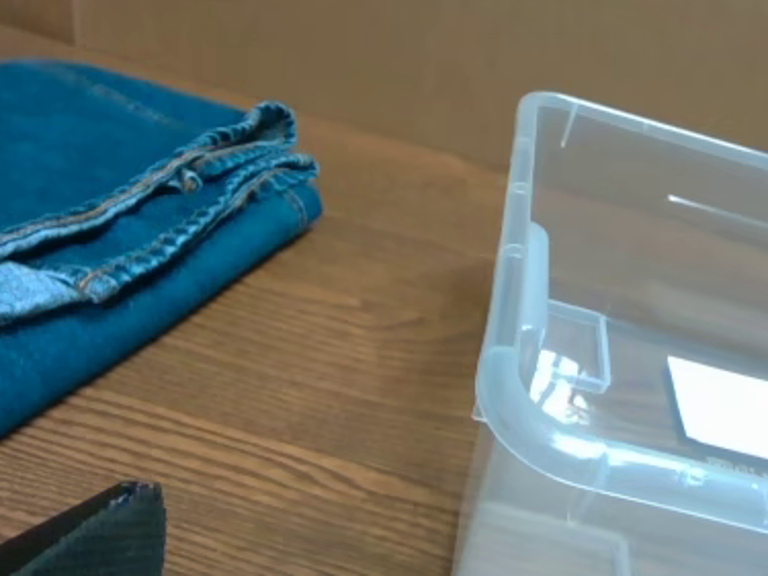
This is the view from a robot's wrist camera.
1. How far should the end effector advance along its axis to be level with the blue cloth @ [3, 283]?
6.7 in.
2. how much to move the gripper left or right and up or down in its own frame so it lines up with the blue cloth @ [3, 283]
Left by 7.6 in, then down by 1.7 in.
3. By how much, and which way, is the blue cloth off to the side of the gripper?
Left by 7.6 in.
